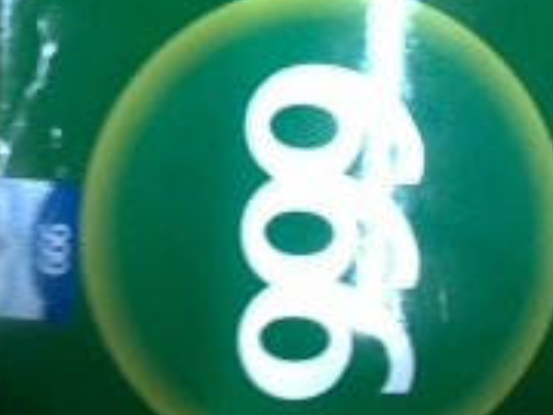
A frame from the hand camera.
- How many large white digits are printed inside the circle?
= There are three large white digits inside the circle.
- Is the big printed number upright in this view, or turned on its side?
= It is turned on its side, running up and down the photo.
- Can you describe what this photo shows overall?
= It is a blurry close-up of a shiny green surface with a large yellow-edged circle holding big white digits turned sideways. A bright streak of glare crosses the digits, and part of a small blue and white patch with smaller digits shows at the left edge.
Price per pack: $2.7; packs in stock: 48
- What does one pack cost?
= $2.7 per pack.
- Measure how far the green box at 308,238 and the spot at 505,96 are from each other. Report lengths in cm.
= 2.8
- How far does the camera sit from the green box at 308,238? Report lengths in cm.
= 7.6
